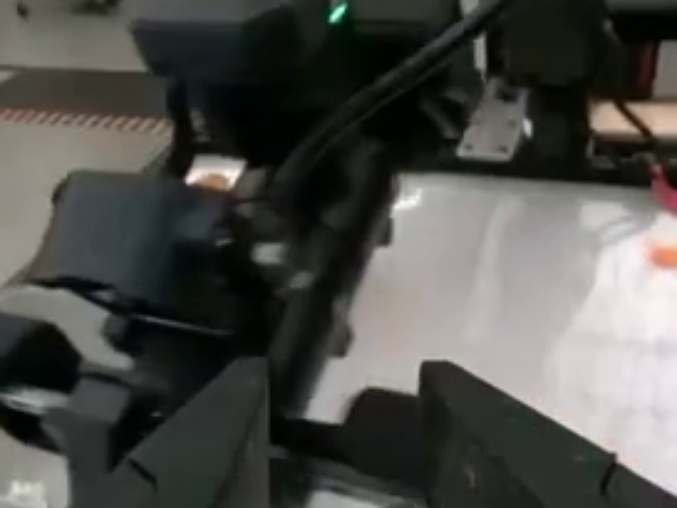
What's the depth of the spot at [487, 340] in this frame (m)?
0.555

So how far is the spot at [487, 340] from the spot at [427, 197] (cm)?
20.0

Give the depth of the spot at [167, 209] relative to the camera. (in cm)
20.0

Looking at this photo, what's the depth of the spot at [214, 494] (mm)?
67

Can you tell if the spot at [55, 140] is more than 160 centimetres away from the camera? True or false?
true

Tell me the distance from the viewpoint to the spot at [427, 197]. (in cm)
72.1

